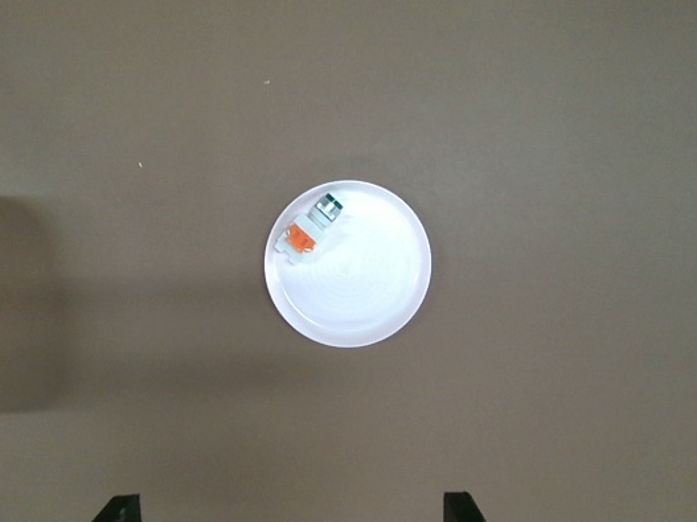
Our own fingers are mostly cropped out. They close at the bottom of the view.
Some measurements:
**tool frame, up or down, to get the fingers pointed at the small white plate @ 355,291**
up

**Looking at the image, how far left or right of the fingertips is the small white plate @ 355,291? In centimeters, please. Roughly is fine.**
5 to the right

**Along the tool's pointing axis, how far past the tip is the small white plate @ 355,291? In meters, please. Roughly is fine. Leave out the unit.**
0.43

